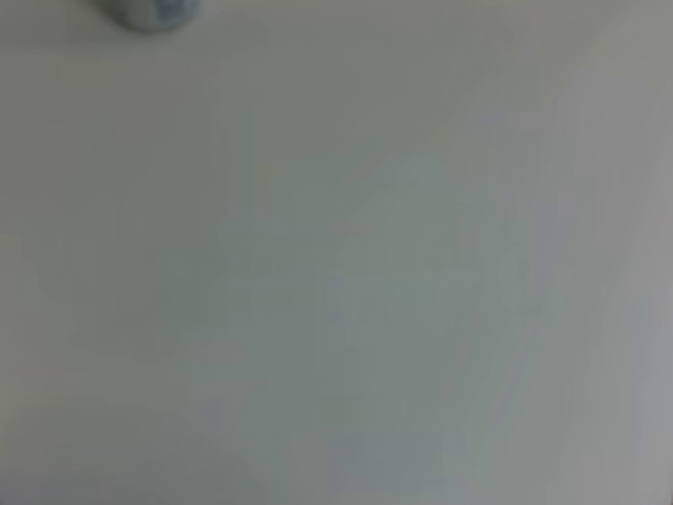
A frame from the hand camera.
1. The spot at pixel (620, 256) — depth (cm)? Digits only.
43.3
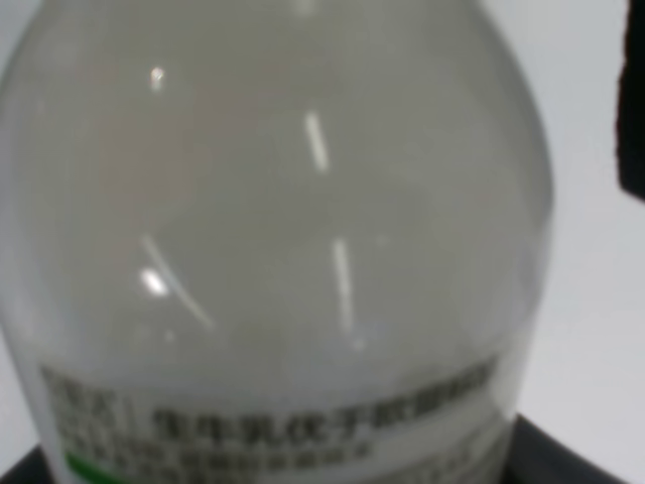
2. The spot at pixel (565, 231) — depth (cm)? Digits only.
36.4
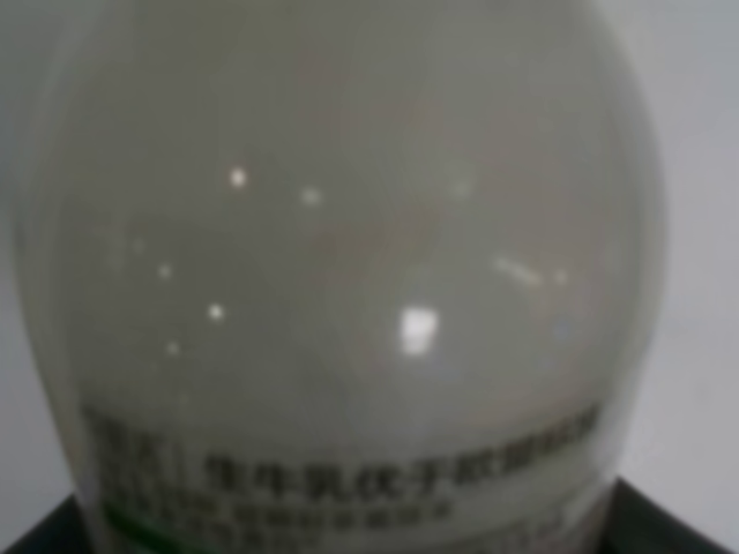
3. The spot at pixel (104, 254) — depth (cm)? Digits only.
19.2
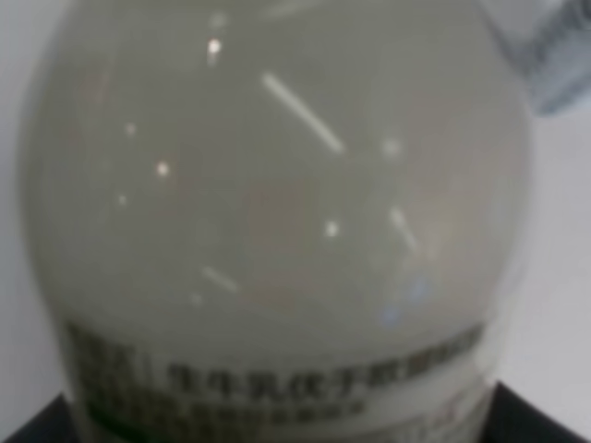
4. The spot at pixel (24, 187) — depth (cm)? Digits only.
29.6
